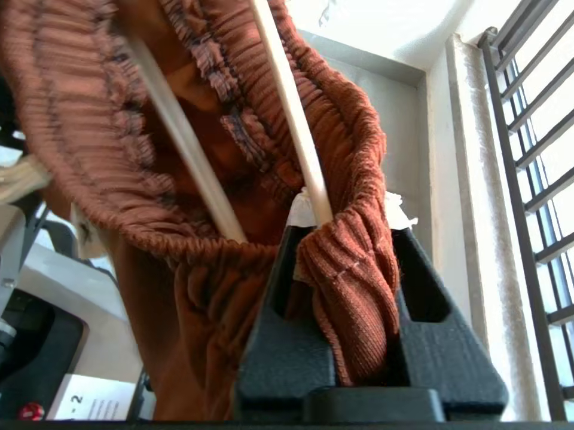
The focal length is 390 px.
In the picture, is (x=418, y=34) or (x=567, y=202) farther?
(x=418, y=34)

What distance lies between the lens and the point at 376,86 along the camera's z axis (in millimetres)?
1447

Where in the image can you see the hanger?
[292,119]

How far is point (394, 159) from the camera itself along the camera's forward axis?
126.7cm

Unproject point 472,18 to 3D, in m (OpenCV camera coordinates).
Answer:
(0.574, -0.610, 1.155)

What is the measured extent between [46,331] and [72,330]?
0.129 feet

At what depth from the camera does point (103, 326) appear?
60.9 centimetres

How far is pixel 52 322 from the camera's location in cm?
60.7

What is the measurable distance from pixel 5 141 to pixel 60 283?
24.1 centimetres

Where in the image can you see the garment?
[346,280]

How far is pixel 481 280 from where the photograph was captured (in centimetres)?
74.6

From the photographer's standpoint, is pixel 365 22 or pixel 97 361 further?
pixel 365 22

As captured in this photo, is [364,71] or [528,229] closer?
[528,229]

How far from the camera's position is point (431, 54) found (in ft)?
4.346

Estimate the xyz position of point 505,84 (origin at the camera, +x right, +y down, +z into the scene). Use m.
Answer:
(0.616, -0.368, 1.045)

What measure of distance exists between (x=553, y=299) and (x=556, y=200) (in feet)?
0.803

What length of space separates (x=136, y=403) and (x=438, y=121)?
1103 millimetres

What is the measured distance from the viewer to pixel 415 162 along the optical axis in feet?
4.171

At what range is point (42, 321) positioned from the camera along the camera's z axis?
0.613 meters
